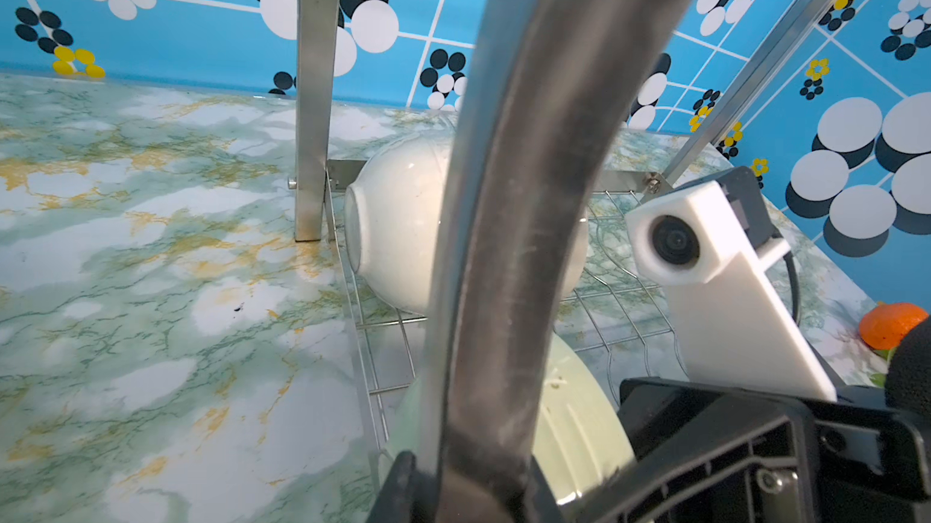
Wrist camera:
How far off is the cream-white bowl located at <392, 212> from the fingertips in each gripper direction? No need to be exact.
Left: 0.04 m / up: 0.00 m / forward: 0.14 m.
